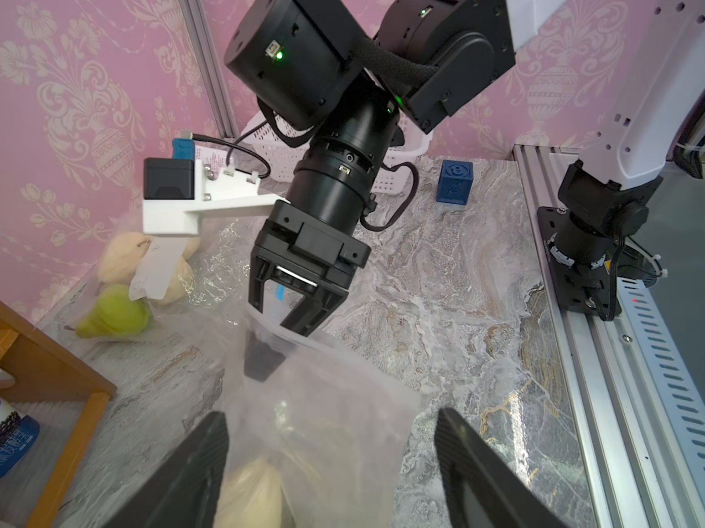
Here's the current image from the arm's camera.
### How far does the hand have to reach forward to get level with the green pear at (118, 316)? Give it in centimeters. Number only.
25

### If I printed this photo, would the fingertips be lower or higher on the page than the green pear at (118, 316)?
lower

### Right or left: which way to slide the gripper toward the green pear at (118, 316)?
left

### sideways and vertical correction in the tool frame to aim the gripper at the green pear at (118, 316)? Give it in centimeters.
left: 27, then down: 16

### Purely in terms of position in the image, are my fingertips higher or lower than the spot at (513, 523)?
higher

